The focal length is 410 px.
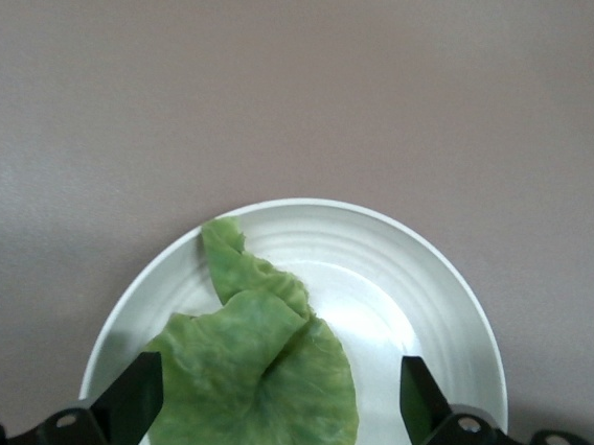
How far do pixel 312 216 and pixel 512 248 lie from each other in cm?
12.6

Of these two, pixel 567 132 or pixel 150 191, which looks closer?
pixel 150 191

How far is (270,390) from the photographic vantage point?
0.193m

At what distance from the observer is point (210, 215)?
8.45 inches

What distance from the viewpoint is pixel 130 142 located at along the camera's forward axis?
213 mm

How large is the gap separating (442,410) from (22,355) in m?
0.189

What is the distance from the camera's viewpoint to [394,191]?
0.230 meters

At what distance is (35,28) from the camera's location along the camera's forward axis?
0.213m

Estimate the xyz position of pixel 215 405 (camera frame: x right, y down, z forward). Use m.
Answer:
(-0.037, 0.085, 0.187)

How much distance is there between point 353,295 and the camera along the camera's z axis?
8.35 inches

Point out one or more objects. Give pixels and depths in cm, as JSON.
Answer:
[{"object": "beige plate", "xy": [430, 290], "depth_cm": 20.8}, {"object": "leaf", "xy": [257, 384], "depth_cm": 19.0}]

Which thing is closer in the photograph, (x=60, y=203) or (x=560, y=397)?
(x=60, y=203)

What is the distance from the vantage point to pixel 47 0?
0.709ft

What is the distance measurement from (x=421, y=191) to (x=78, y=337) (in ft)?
0.642

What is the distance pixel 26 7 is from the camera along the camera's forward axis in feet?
0.702

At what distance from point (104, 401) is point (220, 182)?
124 mm

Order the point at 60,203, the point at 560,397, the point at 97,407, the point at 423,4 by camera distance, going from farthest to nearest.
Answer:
the point at 423,4, the point at 560,397, the point at 60,203, the point at 97,407

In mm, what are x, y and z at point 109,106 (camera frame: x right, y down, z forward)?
(-98, -61, 214)
